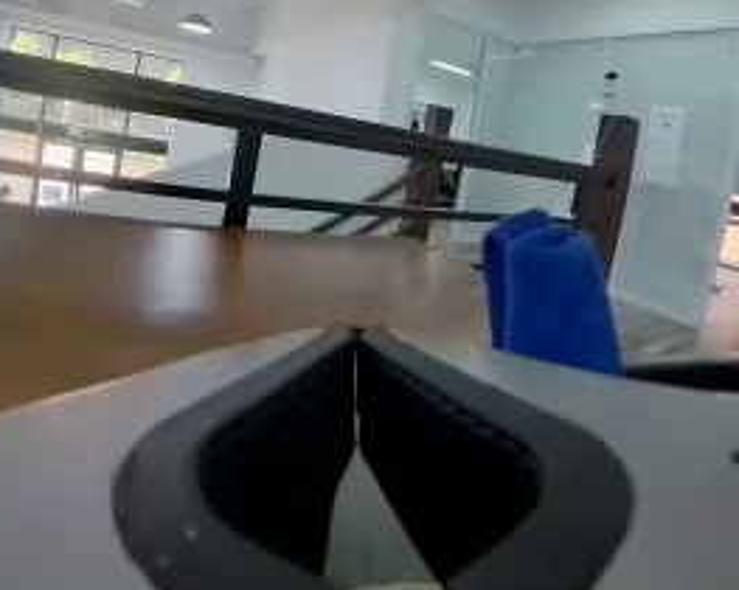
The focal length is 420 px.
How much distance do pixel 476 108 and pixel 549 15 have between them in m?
1.30

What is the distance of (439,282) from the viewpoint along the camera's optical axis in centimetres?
86.4

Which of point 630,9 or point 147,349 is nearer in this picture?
point 147,349

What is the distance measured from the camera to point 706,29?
2.51 m

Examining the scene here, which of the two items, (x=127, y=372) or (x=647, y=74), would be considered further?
(x=647, y=74)

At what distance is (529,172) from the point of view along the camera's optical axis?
4.619ft

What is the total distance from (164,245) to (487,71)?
451.7 centimetres

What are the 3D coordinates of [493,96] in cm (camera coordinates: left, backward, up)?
(-144.8, -434.1, 214.2)

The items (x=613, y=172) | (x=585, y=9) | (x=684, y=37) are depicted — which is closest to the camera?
(x=613, y=172)

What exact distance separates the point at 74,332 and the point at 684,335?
3.74 meters

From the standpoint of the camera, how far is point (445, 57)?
3889 mm

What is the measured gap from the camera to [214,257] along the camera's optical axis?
73.3 centimetres

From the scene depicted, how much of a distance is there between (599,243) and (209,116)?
69.31 inches

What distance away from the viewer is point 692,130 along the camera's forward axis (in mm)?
2853

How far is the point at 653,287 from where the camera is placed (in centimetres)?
340.6

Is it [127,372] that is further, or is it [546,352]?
[127,372]

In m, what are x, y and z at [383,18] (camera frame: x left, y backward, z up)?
(-0.168, -3.416, 2.571)

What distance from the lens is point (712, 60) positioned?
2.56m

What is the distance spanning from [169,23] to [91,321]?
257.23 inches

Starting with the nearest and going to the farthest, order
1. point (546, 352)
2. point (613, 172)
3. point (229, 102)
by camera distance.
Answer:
1. point (546, 352)
2. point (229, 102)
3. point (613, 172)

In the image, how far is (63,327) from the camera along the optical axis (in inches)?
16.31

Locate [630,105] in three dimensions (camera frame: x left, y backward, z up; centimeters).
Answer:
(-240.4, -324.8, 151.6)

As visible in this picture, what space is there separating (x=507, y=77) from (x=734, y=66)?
2449 mm
